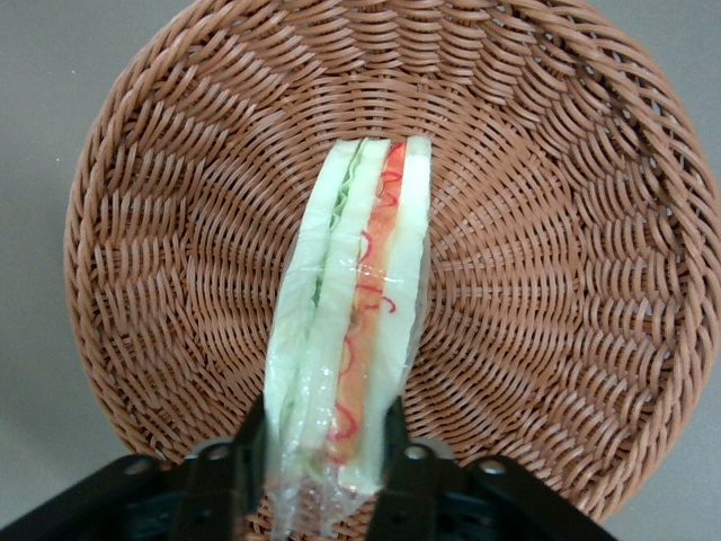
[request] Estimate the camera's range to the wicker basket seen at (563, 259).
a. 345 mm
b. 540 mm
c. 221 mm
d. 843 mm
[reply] c
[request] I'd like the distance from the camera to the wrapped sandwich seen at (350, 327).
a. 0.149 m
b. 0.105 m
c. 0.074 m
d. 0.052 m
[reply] a
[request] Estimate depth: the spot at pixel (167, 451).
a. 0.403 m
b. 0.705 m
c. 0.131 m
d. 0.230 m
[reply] d
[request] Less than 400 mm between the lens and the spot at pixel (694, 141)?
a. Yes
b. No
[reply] a
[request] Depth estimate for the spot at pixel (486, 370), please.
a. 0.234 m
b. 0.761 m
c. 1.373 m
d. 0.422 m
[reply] a
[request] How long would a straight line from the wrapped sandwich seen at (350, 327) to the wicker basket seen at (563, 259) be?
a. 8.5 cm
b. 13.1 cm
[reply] b
